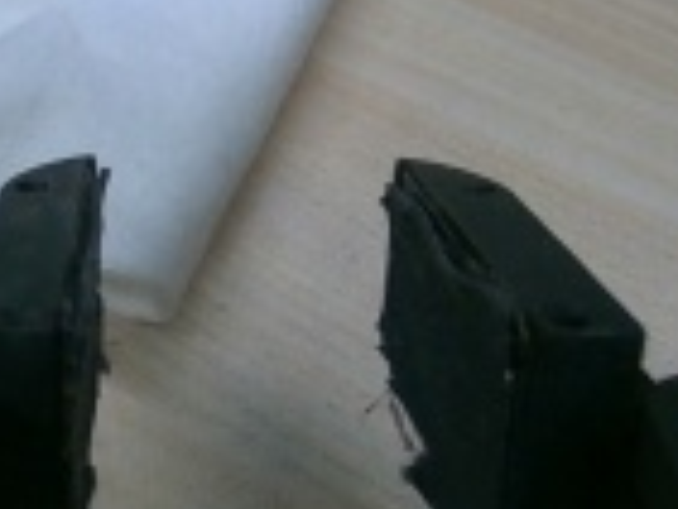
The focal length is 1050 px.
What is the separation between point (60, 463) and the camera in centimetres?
7.2

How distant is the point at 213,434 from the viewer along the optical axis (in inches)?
5.02

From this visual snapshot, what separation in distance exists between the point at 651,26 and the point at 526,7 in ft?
0.059

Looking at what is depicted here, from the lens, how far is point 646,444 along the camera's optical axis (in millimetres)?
74

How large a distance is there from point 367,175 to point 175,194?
0.029 m

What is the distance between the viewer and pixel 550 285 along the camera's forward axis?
3.10 inches

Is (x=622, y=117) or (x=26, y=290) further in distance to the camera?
(x=622, y=117)

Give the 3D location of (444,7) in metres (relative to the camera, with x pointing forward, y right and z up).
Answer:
(0.160, 0.015, 0.037)

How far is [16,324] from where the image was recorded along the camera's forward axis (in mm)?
68

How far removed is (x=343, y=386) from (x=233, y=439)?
1.5 centimetres

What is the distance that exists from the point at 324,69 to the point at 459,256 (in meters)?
0.074

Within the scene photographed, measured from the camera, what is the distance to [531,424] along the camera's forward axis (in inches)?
2.96

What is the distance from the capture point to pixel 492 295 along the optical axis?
7.8cm

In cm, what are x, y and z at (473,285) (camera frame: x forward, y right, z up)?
(8.1, 1.0, -0.2)

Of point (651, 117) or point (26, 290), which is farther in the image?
point (651, 117)

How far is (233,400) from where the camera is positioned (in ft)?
0.425

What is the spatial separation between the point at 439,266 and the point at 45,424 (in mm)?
34

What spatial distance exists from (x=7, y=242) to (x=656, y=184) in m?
0.099

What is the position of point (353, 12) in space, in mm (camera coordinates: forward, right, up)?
(158, 2, 37)

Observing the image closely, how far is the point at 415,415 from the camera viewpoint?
9.4 cm
